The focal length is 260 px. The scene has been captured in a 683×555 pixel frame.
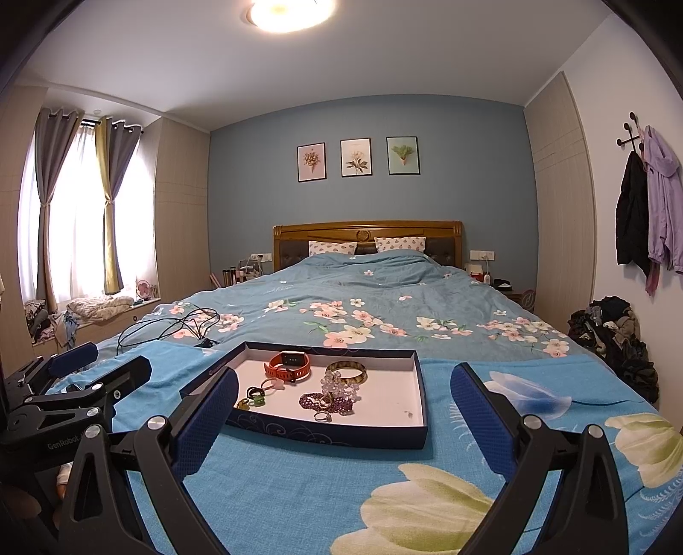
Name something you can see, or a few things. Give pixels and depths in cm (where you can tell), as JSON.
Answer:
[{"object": "dark blue shallow box", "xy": [342, 438], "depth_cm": 23.5}, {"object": "orange watch", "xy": [289, 366]}, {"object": "purple bead bracelet", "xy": [327, 401]}, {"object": "brown-green bangle", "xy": [347, 370]}]

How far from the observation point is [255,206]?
2.570 meters

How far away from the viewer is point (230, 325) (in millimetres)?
941

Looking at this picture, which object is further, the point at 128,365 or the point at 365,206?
the point at 365,206

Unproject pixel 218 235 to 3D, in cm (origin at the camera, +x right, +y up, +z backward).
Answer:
(-143.8, 69.3, -274.3)

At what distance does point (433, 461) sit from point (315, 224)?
2390mm

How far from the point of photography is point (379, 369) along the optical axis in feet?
1.308

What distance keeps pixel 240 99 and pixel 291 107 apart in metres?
0.581

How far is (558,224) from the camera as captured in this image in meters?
1.610

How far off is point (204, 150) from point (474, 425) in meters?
3.414

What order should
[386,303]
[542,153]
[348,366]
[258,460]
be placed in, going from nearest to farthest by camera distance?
[258,460] < [348,366] < [386,303] < [542,153]

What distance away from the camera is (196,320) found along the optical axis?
959 millimetres

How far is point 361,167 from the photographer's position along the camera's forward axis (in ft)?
7.435

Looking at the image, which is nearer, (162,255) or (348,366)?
(348,366)

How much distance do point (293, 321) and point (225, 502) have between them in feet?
1.978

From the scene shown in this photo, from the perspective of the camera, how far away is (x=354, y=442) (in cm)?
23.4

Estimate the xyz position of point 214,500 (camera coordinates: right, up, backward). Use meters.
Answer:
(-0.111, -0.177, -0.154)

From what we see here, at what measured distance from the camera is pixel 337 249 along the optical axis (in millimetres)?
2247
